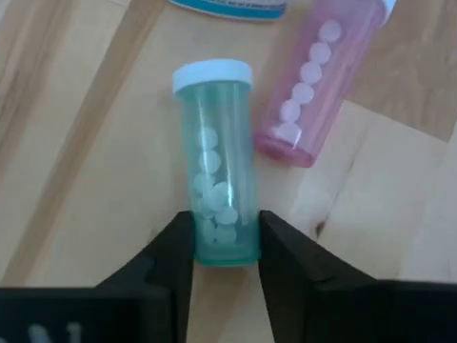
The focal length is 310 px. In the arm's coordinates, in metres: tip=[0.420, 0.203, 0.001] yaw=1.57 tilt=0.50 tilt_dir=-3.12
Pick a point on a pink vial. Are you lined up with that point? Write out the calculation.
Pink vial: at (319, 78)
Spot straight below the gripper: (220, 225)
Offset right in the image ≈ 0.035 m
Offset up in the image ≈ 0.052 m
Image right, in the arm's axes = (cos(yaw), sin(yaw)) = (cos(1.57), sin(1.57)) = (0.001, 1.000)
Image up, in the arm's axes = (-sin(yaw), cos(yaw)) = (-1.000, 0.001)
Move = offset right · image right + offset up · image up = 0.035 · (0.001, 1.000) + 0.052 · (-1.000, 0.001) = (-0.052, 0.035) m
Goal = tip + move = (0.420, 0.203) + (-0.052, 0.035) = (0.368, 0.238) m
Distance to move = √((-0.052)² + 0.035²) = 0.063 m
Lined up (within 0.02 m)? 0.063 ≥ 0.02, so no
